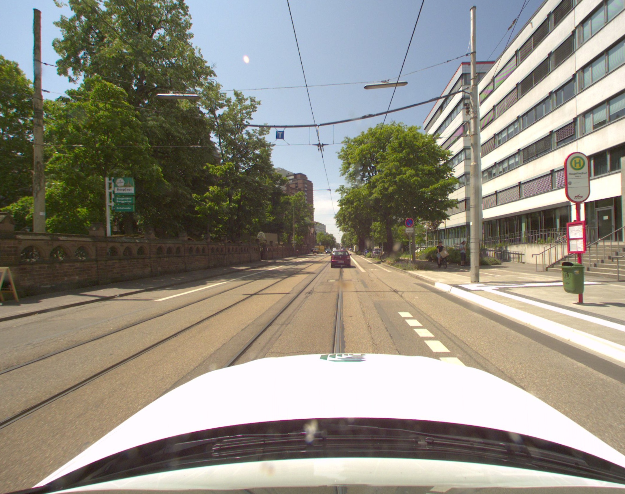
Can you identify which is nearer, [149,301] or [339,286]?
[149,301]

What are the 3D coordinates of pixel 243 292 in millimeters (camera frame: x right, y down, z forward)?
(-2489, 1675, 10624)

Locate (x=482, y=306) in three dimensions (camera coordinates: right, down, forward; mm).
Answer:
(4482, 1548, 6942)

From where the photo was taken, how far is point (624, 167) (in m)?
12.5

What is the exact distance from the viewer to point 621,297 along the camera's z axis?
6261 millimetres

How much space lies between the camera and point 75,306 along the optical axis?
377 inches

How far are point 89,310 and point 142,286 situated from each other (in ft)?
17.4

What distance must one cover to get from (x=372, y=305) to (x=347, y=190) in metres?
25.3

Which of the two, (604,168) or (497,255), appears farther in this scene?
(497,255)

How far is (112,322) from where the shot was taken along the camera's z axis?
6.76m

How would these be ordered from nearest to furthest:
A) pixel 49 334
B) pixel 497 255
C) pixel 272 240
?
1. pixel 49 334
2. pixel 497 255
3. pixel 272 240

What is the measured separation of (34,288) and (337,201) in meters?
23.8

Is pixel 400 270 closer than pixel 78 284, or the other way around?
pixel 78 284

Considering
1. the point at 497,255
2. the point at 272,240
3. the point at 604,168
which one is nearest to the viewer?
the point at 604,168

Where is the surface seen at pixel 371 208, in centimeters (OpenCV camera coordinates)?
(618, -396, 2824)

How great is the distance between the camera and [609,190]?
1582 cm

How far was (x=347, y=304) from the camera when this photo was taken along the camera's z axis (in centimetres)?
754

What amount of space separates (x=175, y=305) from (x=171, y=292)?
3.81 metres

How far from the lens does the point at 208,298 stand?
9.75 m

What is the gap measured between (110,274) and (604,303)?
18.4 meters

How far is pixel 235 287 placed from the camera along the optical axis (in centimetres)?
1223

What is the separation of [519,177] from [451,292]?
73.9 ft

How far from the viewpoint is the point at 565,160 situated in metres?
6.12
